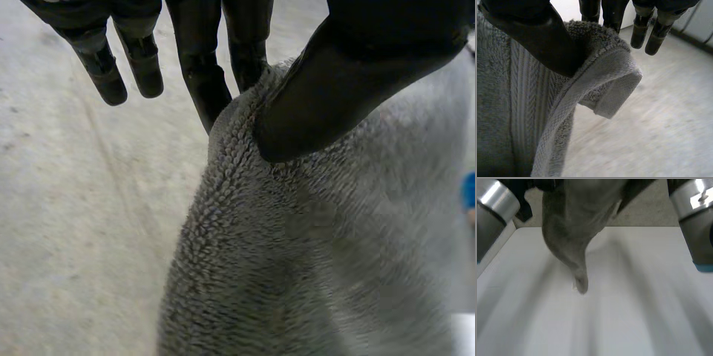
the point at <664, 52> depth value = 111.9 centimetres
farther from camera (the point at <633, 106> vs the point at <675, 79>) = the point at <675, 79>
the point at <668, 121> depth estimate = 71.3 centimetres
